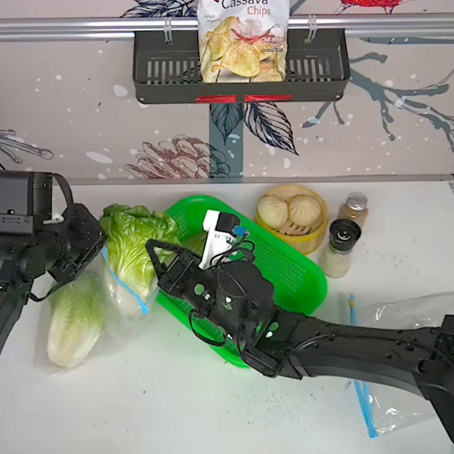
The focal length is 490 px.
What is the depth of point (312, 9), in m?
0.965
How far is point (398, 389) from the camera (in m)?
0.529
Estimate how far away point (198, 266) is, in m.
0.704
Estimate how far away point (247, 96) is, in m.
0.925
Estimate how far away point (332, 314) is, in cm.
100.1
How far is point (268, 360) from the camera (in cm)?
63.3
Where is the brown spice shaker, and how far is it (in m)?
(355, 208), 1.040 m
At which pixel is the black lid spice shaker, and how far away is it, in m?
(345, 232), 0.984 m
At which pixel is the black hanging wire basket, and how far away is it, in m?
(166, 64), 0.966 m
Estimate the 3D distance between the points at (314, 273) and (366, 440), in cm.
30.6
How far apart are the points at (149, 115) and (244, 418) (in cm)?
69.3
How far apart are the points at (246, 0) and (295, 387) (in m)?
0.703
